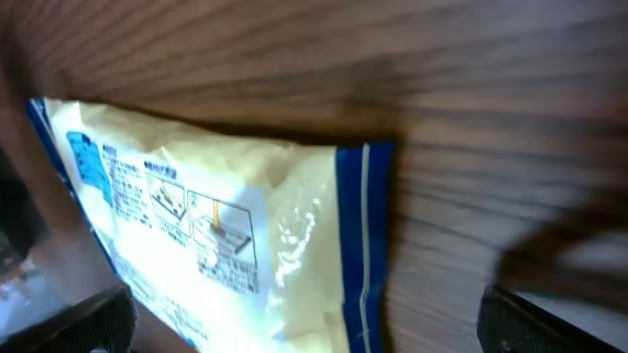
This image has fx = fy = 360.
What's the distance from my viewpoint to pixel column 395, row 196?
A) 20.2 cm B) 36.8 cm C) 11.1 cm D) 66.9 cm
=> C
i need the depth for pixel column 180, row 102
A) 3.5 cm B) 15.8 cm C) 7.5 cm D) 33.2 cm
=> B
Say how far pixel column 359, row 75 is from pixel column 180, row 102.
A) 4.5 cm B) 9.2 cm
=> B
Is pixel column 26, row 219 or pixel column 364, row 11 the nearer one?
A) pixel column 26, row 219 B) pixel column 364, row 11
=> B
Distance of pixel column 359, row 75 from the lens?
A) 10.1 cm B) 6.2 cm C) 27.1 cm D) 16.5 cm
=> A
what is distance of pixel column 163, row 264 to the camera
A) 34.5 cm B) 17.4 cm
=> B
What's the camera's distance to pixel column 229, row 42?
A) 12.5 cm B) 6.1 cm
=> A
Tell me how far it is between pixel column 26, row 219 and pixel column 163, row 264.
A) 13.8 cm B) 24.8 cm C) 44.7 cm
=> C
